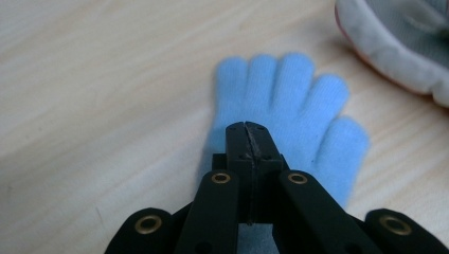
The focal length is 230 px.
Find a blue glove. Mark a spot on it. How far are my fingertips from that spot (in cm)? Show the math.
Where the fingertips would meet: pixel (244, 142), depth ~ 11.4 cm
Blue glove: pixel (271, 94), depth ~ 11.7 cm
Forward = object depth - fingertip depth = 11.7 - 11.4 = 0.3 cm
Right of the fingertips ~ 1.4 cm
Down from the fingertips ~ -2.4 cm
Total distance = sqrt(forward**2 + right**2 + down**2) = sqrt(0.3**2 + 1.4**2 + (-2.4)**2) = 2.8 cm
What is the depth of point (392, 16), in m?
0.112
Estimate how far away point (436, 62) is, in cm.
10.4
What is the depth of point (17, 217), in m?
0.120
